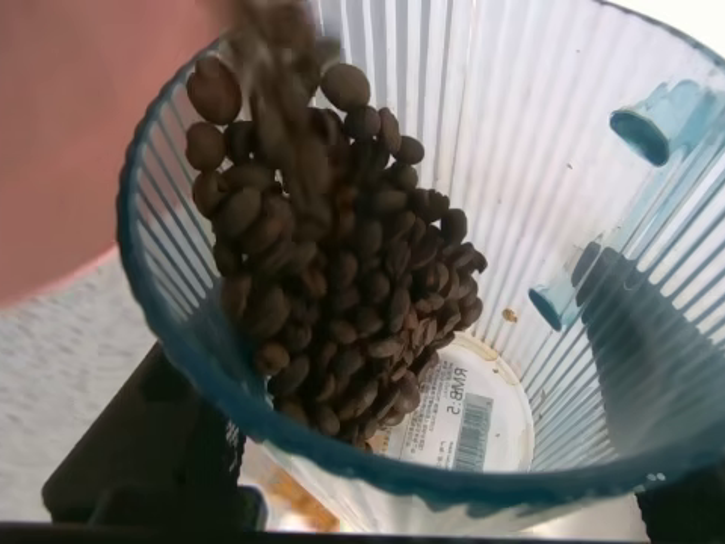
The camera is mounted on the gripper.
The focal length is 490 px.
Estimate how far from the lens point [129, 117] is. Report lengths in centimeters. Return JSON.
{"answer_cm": 13.6}
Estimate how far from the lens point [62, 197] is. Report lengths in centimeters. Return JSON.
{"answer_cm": 12.4}
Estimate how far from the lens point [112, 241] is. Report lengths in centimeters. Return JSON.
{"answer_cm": 12.5}
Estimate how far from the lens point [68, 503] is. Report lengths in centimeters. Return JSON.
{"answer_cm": 6.5}
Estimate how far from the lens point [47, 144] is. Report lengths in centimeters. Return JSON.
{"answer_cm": 12.7}
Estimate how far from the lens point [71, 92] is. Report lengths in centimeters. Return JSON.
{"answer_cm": 13.2}
